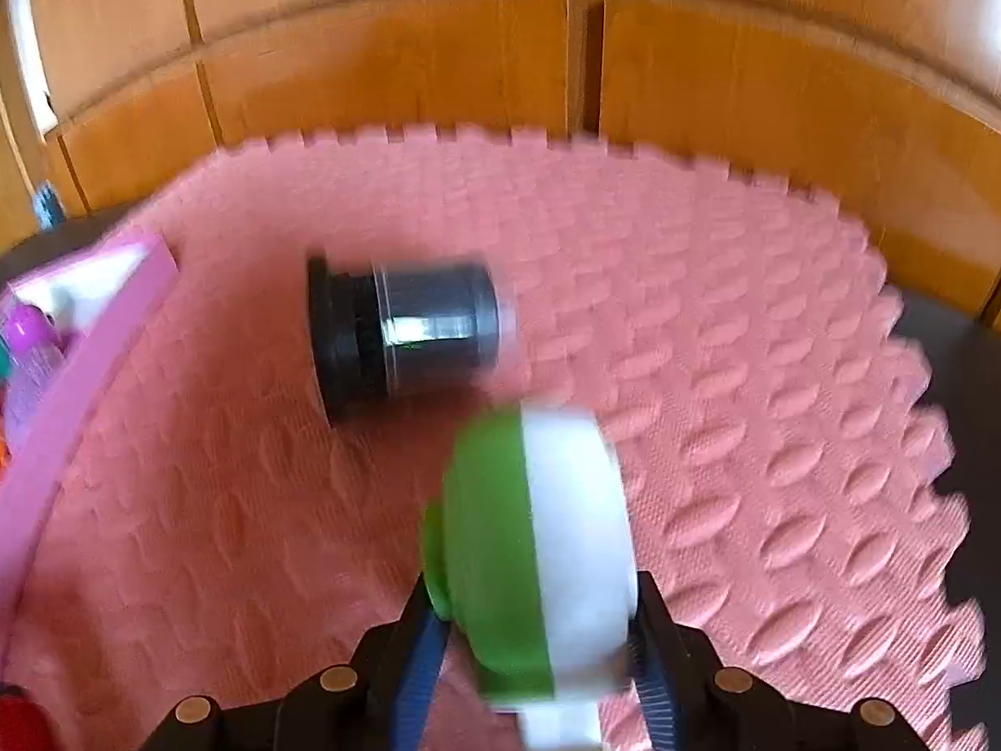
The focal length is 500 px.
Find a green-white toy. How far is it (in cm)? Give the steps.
Location: (529, 559)
Endpoints: (464, 633), (635, 608)
Size in the image = sqrt((635 - 464)^2 + (633 - 608)^2) = 173 px
Real size: about 3.2 cm
Distance from the camera = focal length * real size / size in the image = 500 * 3.2 / 173 = 9.2 cm
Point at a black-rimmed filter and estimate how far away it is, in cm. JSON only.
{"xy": [389, 331], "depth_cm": 13.7}
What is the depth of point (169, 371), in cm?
18.5
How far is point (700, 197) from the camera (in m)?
0.271
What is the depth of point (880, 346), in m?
0.198
